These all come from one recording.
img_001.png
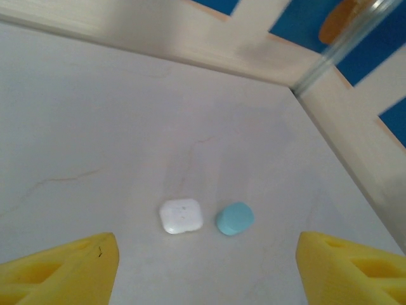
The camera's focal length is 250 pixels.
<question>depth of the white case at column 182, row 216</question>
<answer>Roughly 32.5 centimetres</answer>
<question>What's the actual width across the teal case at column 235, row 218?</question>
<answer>Roughly 4.1 centimetres</answer>
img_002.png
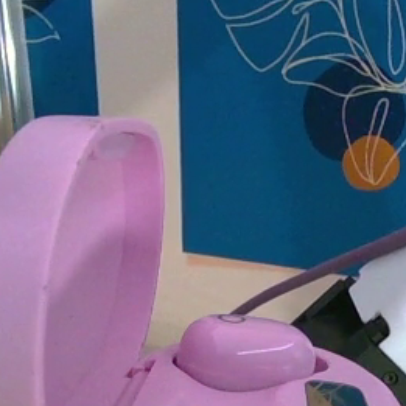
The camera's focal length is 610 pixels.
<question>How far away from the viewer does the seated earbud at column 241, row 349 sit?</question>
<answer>Roughly 8.6 centimetres</answer>
